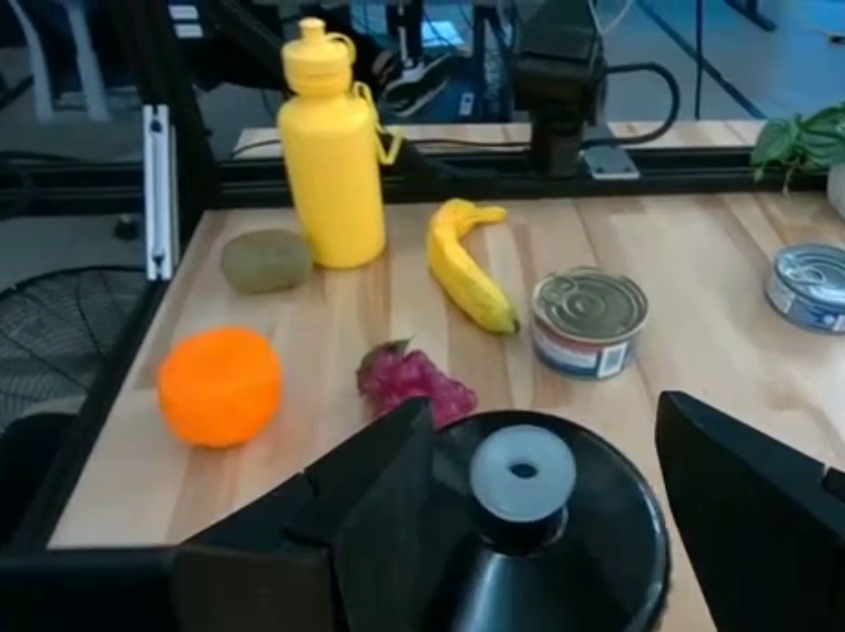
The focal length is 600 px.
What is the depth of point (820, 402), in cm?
42.9
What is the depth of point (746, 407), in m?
0.42
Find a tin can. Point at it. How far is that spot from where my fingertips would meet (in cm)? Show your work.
Where the fingertips would meet: pixel (559, 425), depth ≈ 10.9 cm
Tin can: pixel (587, 301), depth ≈ 44.0 cm
Forward = object depth − fingertip depth = 44.0 − 10.9 = 33.1 cm
Right of the fingertips ≈ 5.3 cm
Down from the fingertips ≈ -3.5 cm
Distance = √(forward² + right² + down²) = √(33.1² + 5.3² + (-3.5)²) = 33.7 cm
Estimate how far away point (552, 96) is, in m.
0.55
